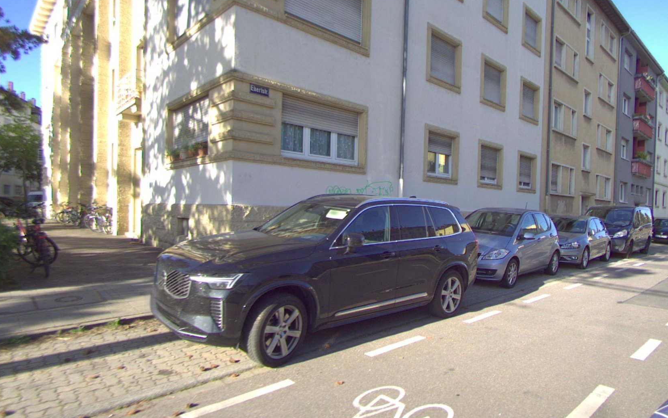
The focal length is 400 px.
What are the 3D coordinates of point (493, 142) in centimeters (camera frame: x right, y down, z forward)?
(632, -253, 1571)

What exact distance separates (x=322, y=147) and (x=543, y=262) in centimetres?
607

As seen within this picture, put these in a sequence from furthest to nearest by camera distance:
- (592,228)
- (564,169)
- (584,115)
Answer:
(584,115) > (564,169) > (592,228)

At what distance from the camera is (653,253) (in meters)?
15.7

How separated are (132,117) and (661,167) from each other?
45.5 m

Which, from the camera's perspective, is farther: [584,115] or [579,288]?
[584,115]

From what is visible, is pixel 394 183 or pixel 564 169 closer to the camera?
pixel 394 183

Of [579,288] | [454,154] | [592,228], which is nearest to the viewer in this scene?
[579,288]

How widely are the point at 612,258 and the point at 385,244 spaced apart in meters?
11.9

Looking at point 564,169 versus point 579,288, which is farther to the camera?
point 564,169

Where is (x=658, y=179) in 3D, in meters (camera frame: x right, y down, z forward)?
(30.26, -2.59, 36.48)

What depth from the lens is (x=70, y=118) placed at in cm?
2370

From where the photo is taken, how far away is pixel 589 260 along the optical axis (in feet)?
36.5

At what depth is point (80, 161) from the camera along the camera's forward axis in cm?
2101

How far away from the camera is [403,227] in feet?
17.5

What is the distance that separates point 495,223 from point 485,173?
24.1 ft

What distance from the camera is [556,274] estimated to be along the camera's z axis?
969 centimetres

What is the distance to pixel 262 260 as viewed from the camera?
3.92m

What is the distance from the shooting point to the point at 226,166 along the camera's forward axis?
874 centimetres

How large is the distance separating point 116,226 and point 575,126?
2350cm

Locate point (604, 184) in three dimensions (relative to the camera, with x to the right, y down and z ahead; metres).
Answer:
(17.73, -1.51, 25.74)

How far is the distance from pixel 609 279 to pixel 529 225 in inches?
92.3

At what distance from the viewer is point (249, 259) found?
3851 millimetres
